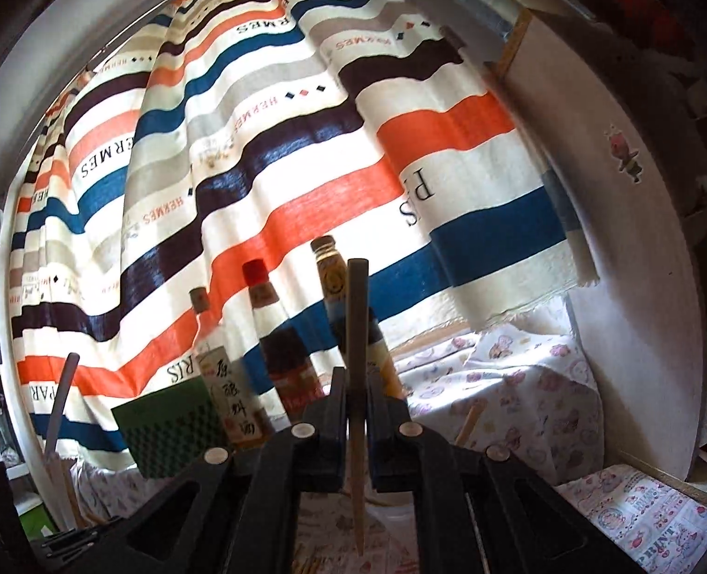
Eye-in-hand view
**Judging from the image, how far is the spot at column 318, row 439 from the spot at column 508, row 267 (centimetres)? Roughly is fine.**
25 centimeters

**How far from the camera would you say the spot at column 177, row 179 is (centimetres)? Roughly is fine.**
44 centimeters

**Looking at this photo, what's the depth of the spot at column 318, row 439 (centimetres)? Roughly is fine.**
7 centimeters

